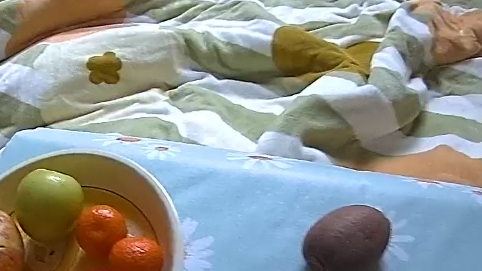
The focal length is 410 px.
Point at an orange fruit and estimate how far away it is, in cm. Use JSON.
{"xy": [137, 257], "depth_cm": 26.2}
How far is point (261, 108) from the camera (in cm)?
64.4
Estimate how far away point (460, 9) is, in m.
0.789
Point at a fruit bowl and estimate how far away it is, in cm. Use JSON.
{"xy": [114, 181], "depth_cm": 32.7}
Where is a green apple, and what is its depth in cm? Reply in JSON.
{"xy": [47, 197], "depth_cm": 28.4}
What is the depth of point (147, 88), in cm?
70.8
